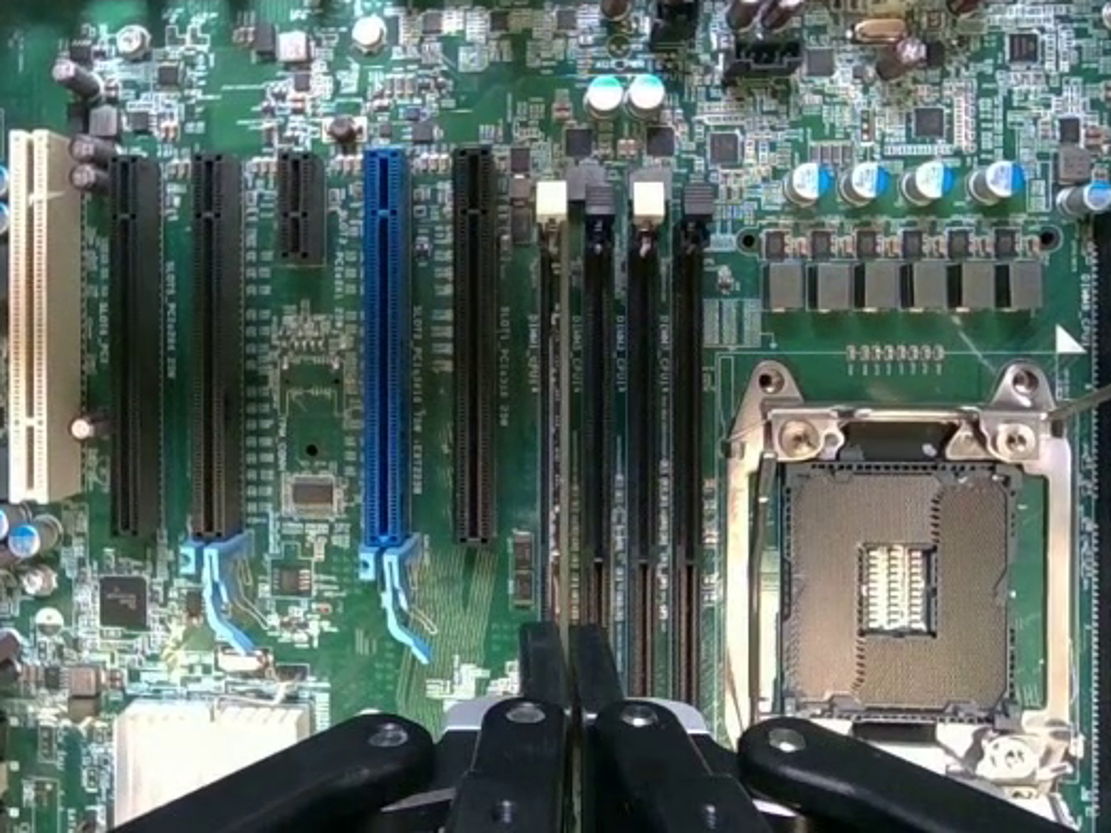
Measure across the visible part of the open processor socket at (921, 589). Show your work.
True span ≈ 7.7 cm
Opposite edges: (726, 591), (1071, 588)
Apparent span = √((1071 − 726)² + (591 − 588)²) = 345 px
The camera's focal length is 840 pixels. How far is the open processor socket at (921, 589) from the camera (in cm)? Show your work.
Depth = focal length × true span ÷ apparent span = 840 × 7.7 ÷ 345 = 18.7 cm
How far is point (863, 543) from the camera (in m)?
0.189
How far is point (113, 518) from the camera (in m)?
0.194
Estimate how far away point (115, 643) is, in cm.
20.4
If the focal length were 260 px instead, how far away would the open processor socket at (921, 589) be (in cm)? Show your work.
Depth = focal length × true span ÷ apparent span = 260 × 7.7 ÷ 345 = 5.8 cm
